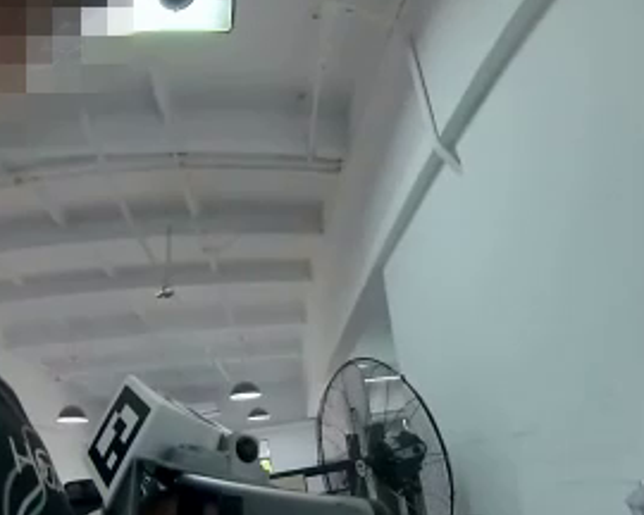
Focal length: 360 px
Question: Please determine how far apart point (530, 5) and the standing floor fan at (380, 439) are. Report lengths in feet.
Answer: 4.9 ft

Question: i need the depth for the standing floor fan at (380, 439)
Report lengths in feet.
Answer: 3.9 ft

Question: Going by depth from the camera, is point (530, 5) the nearer one relative to point (337, 196)? Yes or no?
Answer: yes

Question: Is point (406, 13) nearer to the camera than point (380, 282), or the other way round?
Answer: point (406, 13)

